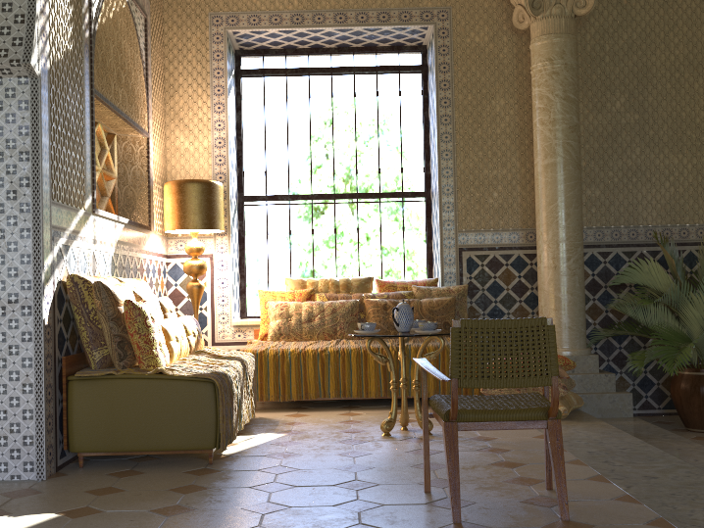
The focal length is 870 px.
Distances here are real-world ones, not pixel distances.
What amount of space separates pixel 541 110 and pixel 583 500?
638 centimetres

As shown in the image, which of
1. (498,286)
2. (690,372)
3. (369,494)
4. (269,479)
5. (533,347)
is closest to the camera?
(533,347)

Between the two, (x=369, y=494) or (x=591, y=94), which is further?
(x=591, y=94)

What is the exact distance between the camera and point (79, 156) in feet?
25.5

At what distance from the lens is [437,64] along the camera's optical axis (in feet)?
38.6

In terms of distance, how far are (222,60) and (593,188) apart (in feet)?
17.4

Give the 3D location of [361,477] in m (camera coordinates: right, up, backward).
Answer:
(0.07, -1.59, -6.45)

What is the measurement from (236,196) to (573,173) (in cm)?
469

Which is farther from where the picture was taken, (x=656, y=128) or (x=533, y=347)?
(x=656, y=128)

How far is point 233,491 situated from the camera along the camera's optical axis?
6090 mm

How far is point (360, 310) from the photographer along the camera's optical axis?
11054 millimetres

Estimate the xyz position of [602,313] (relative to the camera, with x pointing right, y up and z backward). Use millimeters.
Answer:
(3355, -671, -11681)

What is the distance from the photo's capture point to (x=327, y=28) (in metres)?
11.8

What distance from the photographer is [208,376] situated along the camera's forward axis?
274 inches

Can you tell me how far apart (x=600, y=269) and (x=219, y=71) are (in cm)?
579

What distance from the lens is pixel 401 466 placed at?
6.83m

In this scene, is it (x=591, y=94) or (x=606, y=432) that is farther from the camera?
(x=591, y=94)

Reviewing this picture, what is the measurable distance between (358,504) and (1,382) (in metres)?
2.95

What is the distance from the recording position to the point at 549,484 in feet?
19.5

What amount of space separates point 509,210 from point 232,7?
4.63 m

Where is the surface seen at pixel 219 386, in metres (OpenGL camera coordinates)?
(-1.07, -0.99, -6.96)

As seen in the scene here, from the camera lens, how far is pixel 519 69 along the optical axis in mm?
11780

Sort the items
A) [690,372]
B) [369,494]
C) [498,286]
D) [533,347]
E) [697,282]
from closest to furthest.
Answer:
1. [533,347]
2. [369,494]
3. [690,372]
4. [697,282]
5. [498,286]
